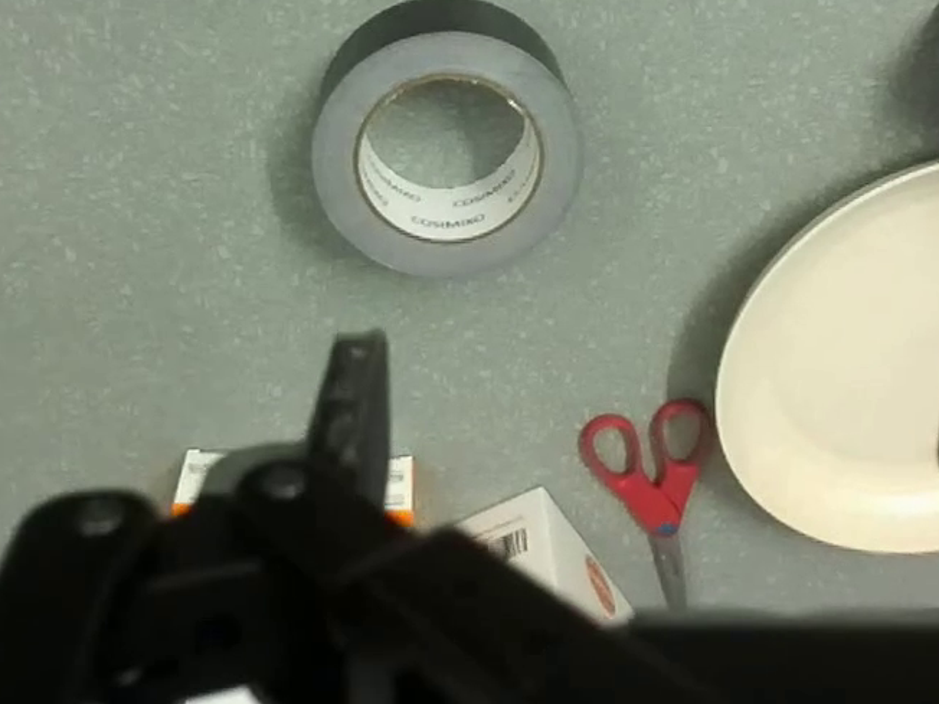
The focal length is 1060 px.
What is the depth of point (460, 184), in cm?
52.5
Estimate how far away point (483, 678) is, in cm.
8.1
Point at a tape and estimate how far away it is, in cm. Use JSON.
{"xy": [437, 233], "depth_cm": 48.7}
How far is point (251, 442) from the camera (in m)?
0.605
